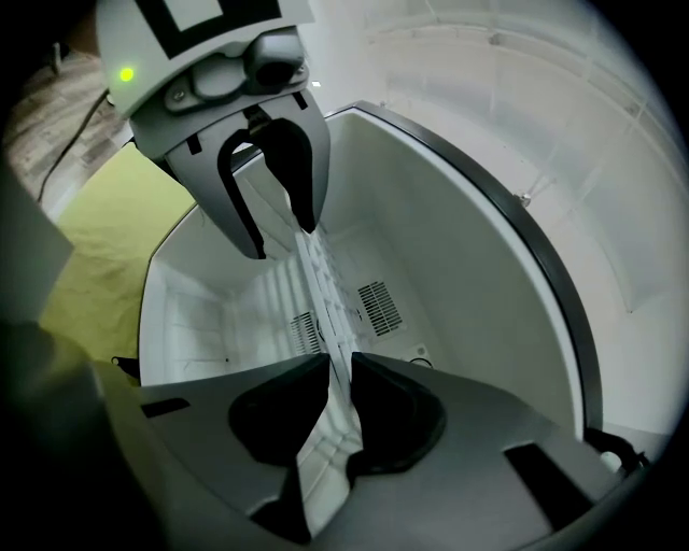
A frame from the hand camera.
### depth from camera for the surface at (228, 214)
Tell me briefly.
Roughly 3.5 inches from the viewpoint.

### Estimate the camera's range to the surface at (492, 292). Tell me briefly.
3.3 inches, roughly.

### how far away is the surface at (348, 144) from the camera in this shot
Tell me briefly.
Around 7.2 inches.

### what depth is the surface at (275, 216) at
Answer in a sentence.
Its depth is about 9.8 inches.

